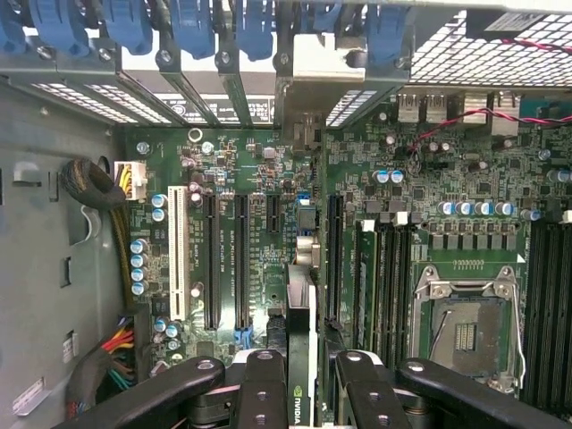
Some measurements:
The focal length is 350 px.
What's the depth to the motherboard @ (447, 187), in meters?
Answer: It's 0.239 m away.
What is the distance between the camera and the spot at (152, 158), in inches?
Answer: It's 9.1 in away.
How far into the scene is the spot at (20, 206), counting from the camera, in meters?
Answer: 0.143 m.
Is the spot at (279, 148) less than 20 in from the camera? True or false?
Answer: True
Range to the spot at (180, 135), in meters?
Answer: Depth: 0.230 m.
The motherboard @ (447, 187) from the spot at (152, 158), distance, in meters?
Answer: The distance is about 0.199 m.
